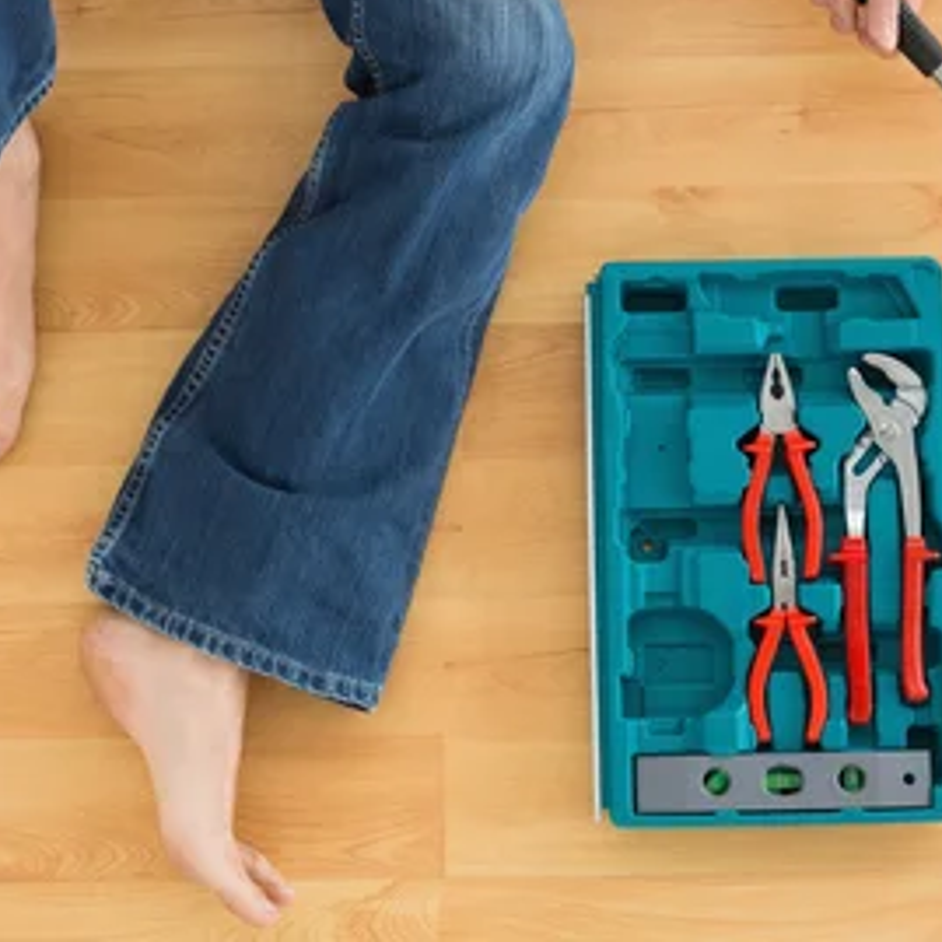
Question: How long is the needle-nose pliers @ [775, 642] in reality?
Answer: About 0.16 m.

